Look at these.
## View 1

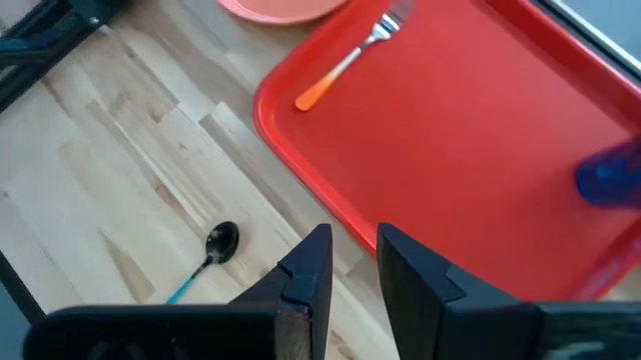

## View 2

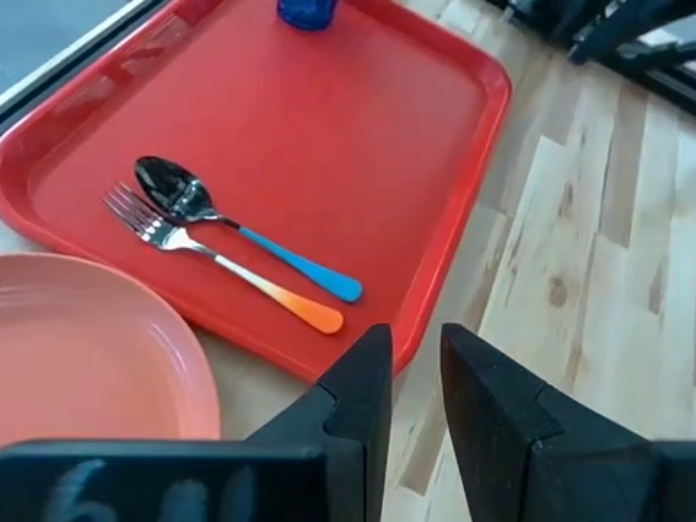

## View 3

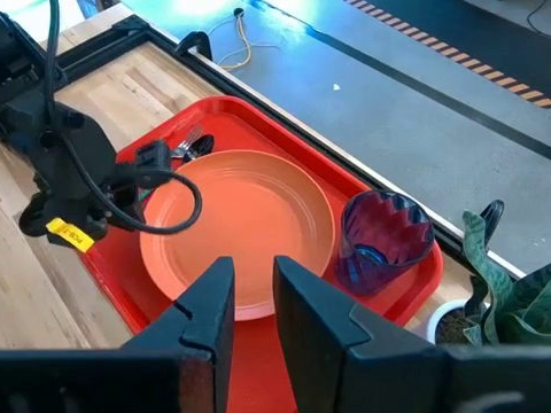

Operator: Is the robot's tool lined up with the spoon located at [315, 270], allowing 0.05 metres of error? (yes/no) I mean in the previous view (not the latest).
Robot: No
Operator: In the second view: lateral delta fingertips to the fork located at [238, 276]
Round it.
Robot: Estimate: 0.12 metres left.
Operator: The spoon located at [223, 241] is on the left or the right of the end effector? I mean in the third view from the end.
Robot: Should be left.
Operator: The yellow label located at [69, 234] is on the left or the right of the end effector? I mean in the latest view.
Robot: Pretty sure it's left.
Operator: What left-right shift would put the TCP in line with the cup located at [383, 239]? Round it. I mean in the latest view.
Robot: I'd say 0.18 metres right.
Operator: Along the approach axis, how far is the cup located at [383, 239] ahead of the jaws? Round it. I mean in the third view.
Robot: Approx. 0.29 metres.
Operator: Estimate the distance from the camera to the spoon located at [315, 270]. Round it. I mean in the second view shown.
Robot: Approximately 0.39 metres.
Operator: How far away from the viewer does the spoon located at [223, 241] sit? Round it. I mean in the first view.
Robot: About 0.39 metres.
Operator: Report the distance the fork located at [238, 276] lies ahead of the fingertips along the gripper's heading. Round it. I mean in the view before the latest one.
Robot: I'd say 0.25 metres.
